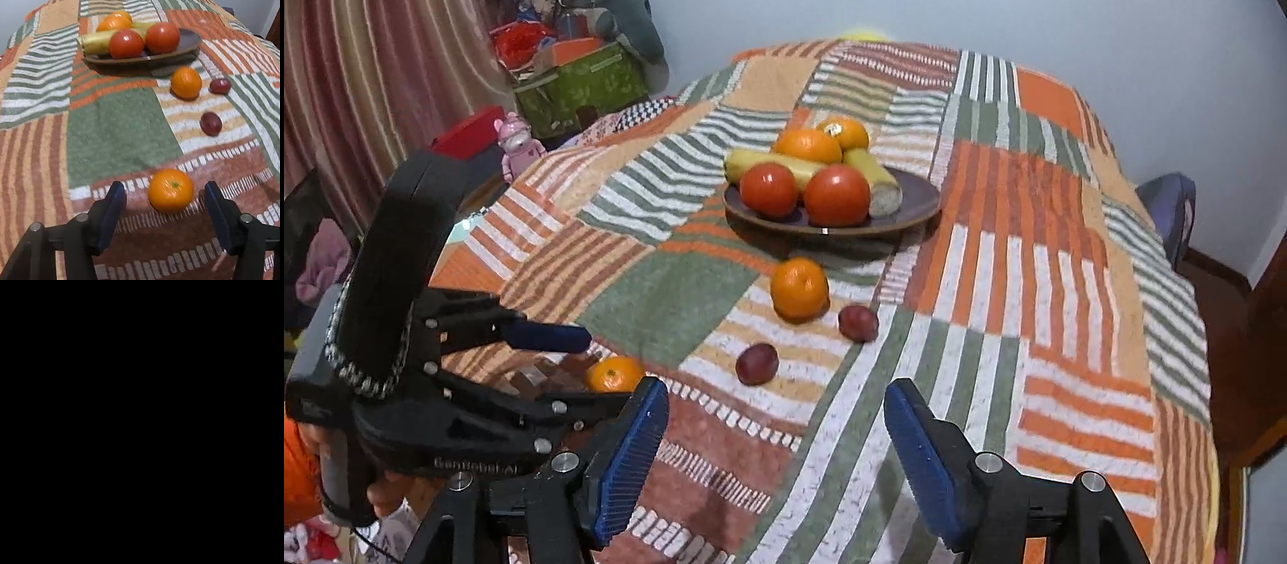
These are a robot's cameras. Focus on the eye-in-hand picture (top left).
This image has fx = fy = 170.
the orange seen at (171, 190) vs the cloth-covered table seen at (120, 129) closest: the orange
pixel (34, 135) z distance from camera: 17.5 centimeters
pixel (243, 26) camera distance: 39.1 centimeters
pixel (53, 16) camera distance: 32.2 centimeters
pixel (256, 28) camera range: 137.4 centimeters
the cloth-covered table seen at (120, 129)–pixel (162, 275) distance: 13.8 centimeters
